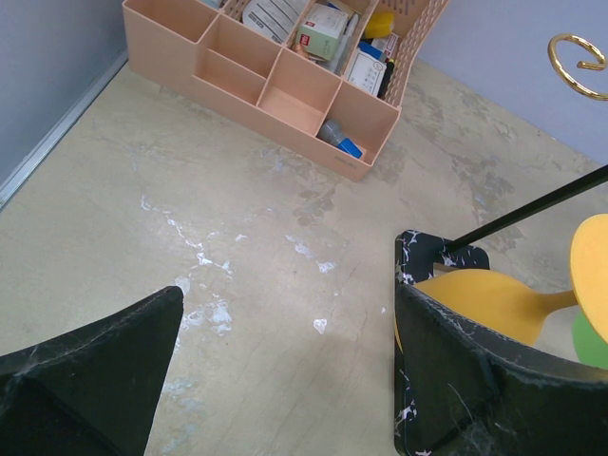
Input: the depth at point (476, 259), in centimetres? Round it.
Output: 50 centimetres from the camera.
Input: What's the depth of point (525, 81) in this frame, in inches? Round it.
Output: Roughly 26 inches from the viewpoint.
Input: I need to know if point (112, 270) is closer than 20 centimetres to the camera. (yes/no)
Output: no
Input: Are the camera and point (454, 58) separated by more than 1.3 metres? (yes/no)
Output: no
